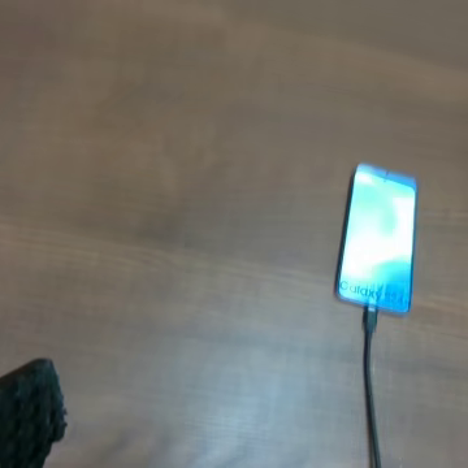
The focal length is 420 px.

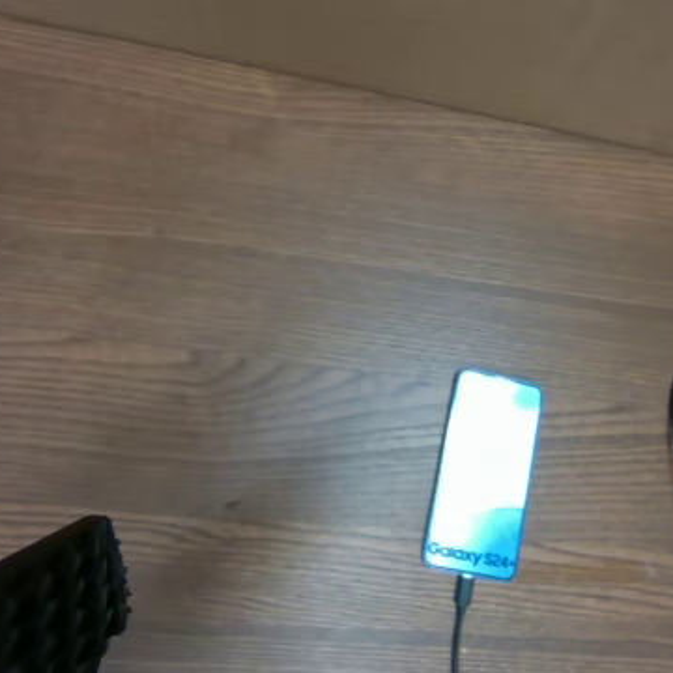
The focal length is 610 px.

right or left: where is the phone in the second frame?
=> right
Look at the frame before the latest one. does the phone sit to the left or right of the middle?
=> right
